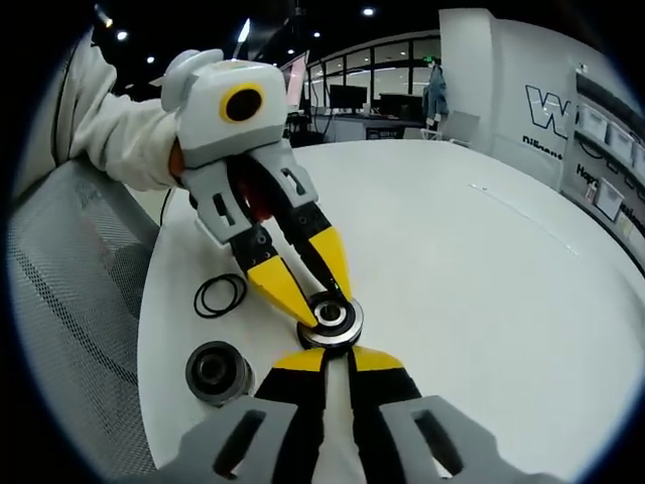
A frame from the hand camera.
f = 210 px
<question>Camera distance of the spot at pixel (438, 273)? Use mm.</question>
<answer>177 millimetres</answer>
<question>Which one is farther, camera-wise: the spot at pixel (431, 230) or the spot at pixel (247, 76)?</question>
<answer>The spot at pixel (431, 230)</answer>
<question>what is distance of the spot at pixel (309, 303) to the camera
Use mm.</question>
<answer>133 millimetres</answer>
<question>From the camera's point of view, which is nearer: the spot at pixel (398, 123) or the spot at pixel (392, 88)?</question>
<answer>The spot at pixel (398, 123)</answer>
